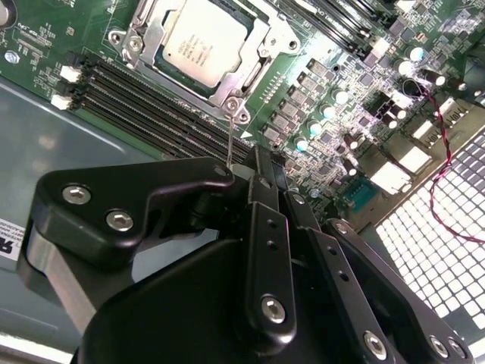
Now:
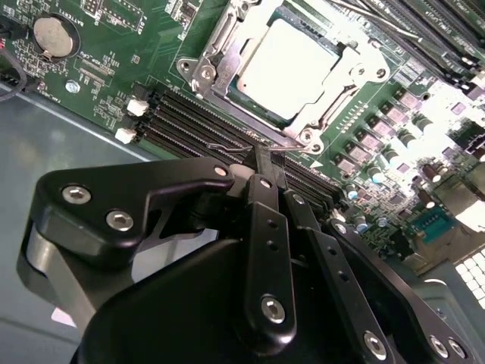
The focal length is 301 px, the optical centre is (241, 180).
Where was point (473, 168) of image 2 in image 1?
[388, 138]
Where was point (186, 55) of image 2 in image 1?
[117, 28]
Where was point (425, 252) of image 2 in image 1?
[353, 219]
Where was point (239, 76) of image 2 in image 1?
[163, 46]
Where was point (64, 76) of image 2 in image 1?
[4, 47]
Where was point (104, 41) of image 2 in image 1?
[39, 13]
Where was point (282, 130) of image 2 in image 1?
[208, 99]
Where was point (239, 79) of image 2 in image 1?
[163, 48]
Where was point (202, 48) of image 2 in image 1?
[130, 20]
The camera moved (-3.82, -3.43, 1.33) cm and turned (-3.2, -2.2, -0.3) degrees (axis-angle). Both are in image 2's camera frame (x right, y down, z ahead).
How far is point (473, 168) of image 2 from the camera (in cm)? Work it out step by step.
In image 1: (388, 138)
Lens distortion: small
Corrected for the turn = (388, 138) rotated by (3.2, 2.2, 0.3) degrees = (404, 121)
Parallax in x = 404 − 473 = -69 px
Pixels from centre = 404 − 241 = 163 px
Depth = (focal length × move right − pixels from centre × move ahead) / parallax = (301 × (-3.82) − 163 × 1.33) / (-69) = (-1149.82 − 216.79) / (-69) = -1366.61 / (-69) = 19.8 cm
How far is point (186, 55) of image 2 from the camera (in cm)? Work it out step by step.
In image 1: (117, 28)
Lens distortion: small
Corrected for the turn = (117, 28) rotated by (3.2, 2.2, 0.3) degrees = (128, 8)
Parallax in x = 128 − 186 = -58 px
Pixels from centre = 128 − 241 = -113 px
Depth = (focal length × move right − pixels from centre × move ahead) / parallax = (301 × (-3.82) − (-113) × 1.33) / (-58) = (-1149.82 − (-150.29)) / (-58) = -999.53 / (-58) = 17.2 cm
